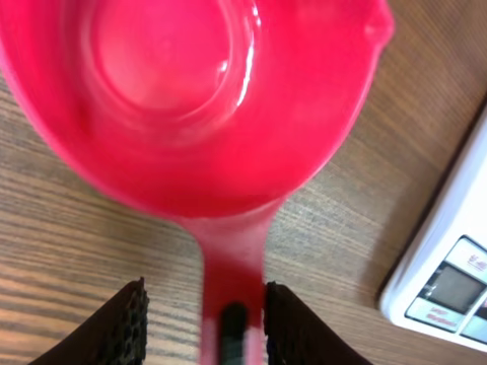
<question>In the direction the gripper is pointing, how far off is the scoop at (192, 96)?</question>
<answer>~4.2 cm</answer>
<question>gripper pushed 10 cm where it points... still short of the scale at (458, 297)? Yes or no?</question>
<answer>no</answer>
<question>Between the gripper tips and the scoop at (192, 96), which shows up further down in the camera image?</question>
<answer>the gripper tips</answer>
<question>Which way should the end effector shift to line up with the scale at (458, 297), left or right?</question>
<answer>right</answer>
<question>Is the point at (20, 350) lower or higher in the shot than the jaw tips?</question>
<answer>lower</answer>
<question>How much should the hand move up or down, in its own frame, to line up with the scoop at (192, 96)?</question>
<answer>up by 4.9 cm</answer>
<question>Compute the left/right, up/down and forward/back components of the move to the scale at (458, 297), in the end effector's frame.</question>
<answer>right by 14.7 cm / down by 7.4 cm / forward by 7.4 cm</answer>
